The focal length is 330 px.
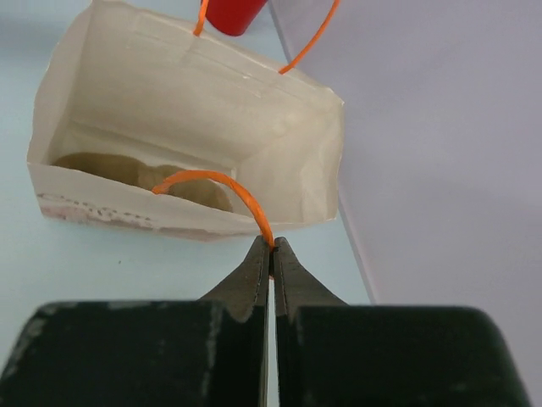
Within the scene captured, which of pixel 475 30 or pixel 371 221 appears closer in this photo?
pixel 475 30

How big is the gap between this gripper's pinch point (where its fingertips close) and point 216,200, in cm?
28.8

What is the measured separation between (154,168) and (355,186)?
447mm

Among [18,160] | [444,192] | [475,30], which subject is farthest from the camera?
[444,192]

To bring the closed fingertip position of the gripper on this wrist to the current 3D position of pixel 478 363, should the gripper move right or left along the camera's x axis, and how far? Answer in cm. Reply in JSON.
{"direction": "right", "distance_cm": 2.0}

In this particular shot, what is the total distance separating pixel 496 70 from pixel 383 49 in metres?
0.20

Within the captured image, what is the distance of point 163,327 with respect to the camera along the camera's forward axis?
33 mm

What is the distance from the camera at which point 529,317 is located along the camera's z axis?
51.6 centimetres

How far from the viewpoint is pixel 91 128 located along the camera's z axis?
369 millimetres

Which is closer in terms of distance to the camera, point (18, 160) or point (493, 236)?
point (18, 160)

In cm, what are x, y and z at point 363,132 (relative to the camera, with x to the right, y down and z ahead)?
(18.2, -15.1, 67.9)

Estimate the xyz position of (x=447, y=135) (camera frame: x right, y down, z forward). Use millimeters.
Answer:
(293, -120, 558)

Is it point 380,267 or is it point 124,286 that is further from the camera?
point 380,267

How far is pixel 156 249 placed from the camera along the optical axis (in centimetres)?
48.1

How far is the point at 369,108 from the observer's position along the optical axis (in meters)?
0.66

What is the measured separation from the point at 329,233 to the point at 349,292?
0.13m

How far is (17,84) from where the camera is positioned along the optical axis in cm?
43.7

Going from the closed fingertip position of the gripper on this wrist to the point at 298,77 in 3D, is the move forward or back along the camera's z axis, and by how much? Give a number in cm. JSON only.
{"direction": "forward", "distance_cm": 13.8}

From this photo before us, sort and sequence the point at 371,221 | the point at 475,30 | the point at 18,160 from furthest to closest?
the point at 371,221 → the point at 475,30 → the point at 18,160

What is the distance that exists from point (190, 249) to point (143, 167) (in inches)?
6.21

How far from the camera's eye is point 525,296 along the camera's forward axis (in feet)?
1.69

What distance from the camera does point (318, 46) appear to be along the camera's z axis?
0.72 m

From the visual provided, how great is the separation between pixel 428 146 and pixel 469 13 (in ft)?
0.68

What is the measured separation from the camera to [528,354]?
1.729 feet

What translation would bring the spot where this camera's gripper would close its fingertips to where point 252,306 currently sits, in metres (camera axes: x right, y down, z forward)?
(-0.004, 0.006, -0.076)

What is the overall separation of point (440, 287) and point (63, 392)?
2.242 ft

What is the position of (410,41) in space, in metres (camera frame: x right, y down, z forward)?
(0.238, -0.289, 0.577)
